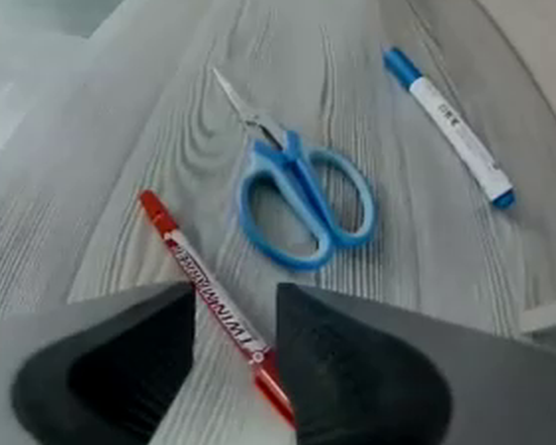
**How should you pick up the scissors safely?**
Grip them by the handles and keep the pointed blades closed and facing away from people.

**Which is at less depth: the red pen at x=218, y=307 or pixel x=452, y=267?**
That's the red pen at x=218, y=307.

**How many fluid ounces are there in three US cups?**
There are 24 US fluid ounces in three US cups.

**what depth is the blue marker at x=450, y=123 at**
7.5 inches, roughly.

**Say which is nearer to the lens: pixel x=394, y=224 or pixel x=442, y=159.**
Going with pixel x=394, y=224.

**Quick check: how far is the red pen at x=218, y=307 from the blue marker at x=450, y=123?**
I get 7.5 inches.

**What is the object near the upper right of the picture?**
It is a white marker with blue ends.

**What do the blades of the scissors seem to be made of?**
The blades seem to be made of metal.

